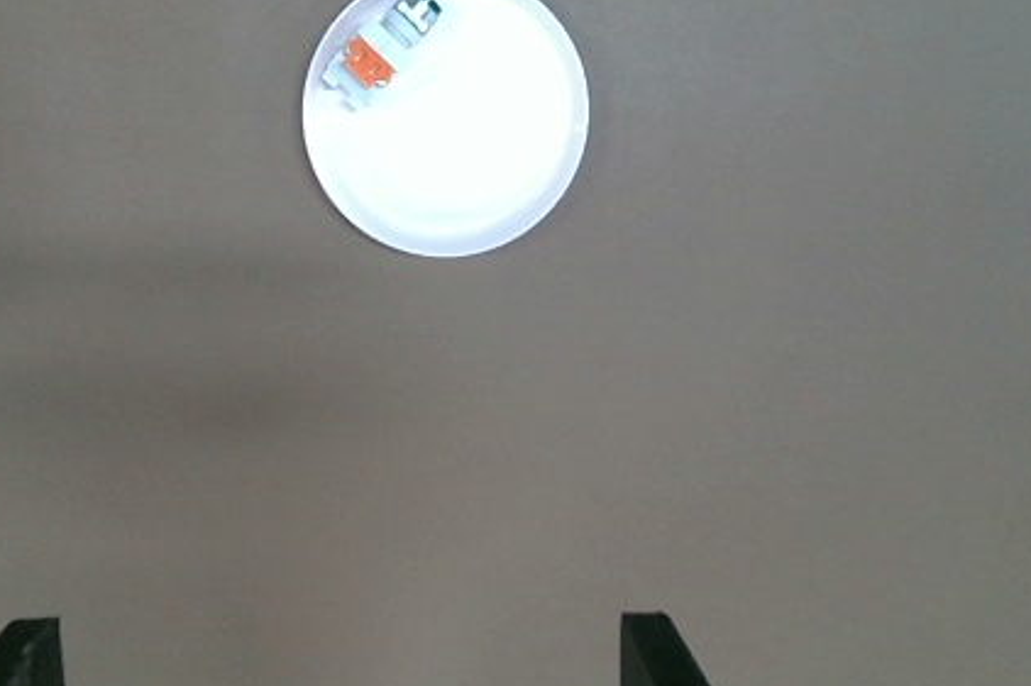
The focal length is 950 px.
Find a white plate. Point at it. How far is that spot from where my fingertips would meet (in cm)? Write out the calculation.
Where the fingertips would meet: pixel (341, 633), depth ≈ 16.4 cm
White plate: pixel (484, 167), depth ≈ 62.2 cm
Forward = object depth - fingertip depth = 62.2 - 16.4 = 45.8 cm
Right of the fingertips ≈ 6.4 cm
Down from the fingertips ≈ -14.0 cm
Total distance = sqrt(forward^2 + right^2 + down^2) = sqrt(45.8^2 + 6.4^2 + (-14.0)^2) = 48.3 cm
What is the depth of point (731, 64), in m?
0.62
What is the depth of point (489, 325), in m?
0.65
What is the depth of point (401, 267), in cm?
64.0
